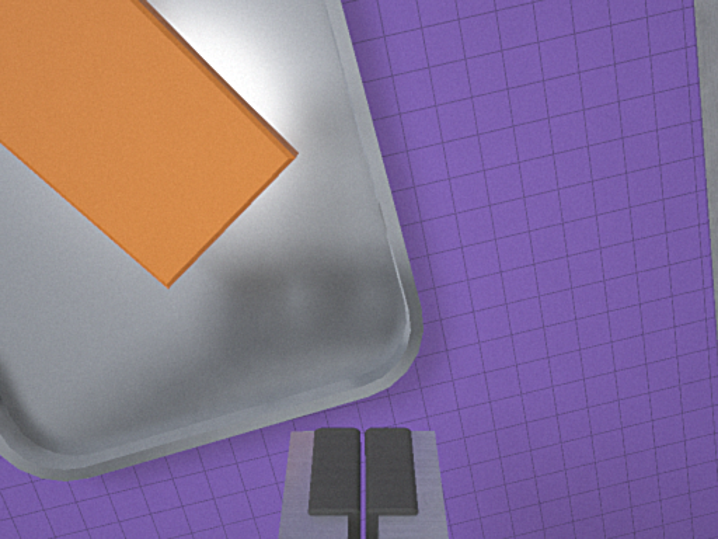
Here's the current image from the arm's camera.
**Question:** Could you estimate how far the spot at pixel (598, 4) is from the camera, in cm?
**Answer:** Depth: 16.9 centimeters.

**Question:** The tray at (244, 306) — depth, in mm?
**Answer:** It's roughly 180 millimeters from the lens.

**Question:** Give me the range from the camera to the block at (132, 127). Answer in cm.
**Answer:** 13.5 centimeters.

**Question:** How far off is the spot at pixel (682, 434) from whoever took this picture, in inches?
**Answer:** 8.1 inches, roughly.

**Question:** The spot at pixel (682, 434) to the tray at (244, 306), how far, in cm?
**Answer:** It's about 16.1 centimeters.

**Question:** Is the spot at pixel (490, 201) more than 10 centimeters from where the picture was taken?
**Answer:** yep

